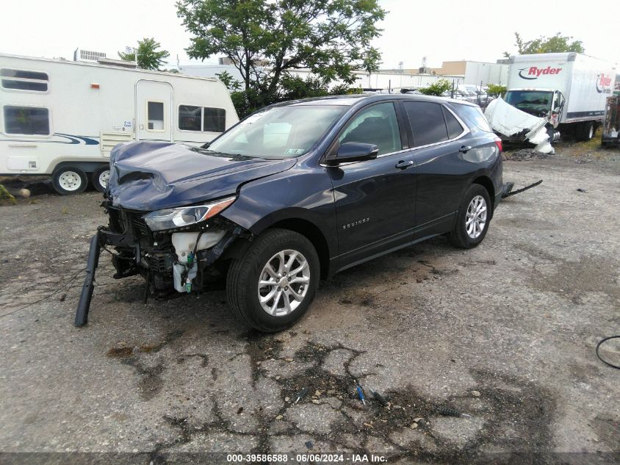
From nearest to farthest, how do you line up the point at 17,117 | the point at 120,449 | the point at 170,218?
the point at 120,449
the point at 170,218
the point at 17,117

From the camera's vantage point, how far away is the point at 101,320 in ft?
12.9

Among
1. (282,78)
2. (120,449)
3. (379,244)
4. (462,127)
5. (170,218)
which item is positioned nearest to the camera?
(120,449)

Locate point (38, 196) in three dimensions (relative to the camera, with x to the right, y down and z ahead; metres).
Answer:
(-5.43, -0.72, 9.63)

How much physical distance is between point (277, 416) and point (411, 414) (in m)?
0.77

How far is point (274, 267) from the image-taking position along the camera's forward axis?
3.61m

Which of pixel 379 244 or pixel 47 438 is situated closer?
pixel 47 438

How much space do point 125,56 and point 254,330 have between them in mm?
19284

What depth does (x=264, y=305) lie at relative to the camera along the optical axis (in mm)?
3532

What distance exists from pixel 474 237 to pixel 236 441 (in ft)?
13.7

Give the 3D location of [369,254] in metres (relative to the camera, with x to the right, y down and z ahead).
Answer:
(0.54, 0.20, 4.36)

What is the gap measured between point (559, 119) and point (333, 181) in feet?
60.8

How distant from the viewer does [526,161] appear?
51.5 ft

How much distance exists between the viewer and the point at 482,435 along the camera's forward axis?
2.59 metres

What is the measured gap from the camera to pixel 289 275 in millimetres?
3631

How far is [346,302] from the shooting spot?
14.1 ft

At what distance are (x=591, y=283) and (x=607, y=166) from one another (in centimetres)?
1159

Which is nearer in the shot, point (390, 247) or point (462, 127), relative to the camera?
point (390, 247)

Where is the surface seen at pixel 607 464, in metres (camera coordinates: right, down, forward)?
(1.48, 1.15, 2.39)

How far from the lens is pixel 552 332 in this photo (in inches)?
148

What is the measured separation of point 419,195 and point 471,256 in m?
1.37

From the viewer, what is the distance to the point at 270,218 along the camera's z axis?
11.2 ft

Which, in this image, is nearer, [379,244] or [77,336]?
[77,336]
